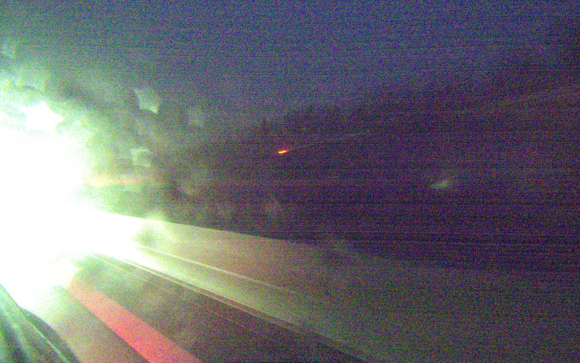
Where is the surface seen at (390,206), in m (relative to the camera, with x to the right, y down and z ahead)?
(1.32, 0.31, 3.80)

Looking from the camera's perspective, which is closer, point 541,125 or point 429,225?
point 429,225

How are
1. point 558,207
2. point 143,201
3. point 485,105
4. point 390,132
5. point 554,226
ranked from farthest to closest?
point 390,132, point 485,105, point 143,201, point 558,207, point 554,226

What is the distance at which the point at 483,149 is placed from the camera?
906 inches

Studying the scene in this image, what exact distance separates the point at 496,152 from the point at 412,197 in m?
23.2

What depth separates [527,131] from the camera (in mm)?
22878

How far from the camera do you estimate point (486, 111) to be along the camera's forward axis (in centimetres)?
2785

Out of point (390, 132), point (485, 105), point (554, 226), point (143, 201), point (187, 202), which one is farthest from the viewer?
point (390, 132)

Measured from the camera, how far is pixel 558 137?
2101cm

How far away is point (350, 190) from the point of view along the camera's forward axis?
447 cm

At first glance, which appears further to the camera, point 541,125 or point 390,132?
point 390,132

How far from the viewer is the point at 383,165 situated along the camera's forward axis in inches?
1075

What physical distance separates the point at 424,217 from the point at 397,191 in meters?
0.78

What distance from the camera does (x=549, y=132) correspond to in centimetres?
2180

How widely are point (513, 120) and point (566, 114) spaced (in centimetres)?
364

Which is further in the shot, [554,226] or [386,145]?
[386,145]

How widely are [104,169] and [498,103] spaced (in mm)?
50977

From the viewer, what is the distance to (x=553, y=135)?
21540mm

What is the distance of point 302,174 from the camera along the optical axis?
17.8ft

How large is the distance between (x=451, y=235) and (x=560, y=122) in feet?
93.7

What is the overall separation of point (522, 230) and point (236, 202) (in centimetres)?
422

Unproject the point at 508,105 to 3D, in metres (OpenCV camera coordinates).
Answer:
(19.33, -6.36, 26.17)

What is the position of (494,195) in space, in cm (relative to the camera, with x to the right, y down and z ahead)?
(227, 16, 328)
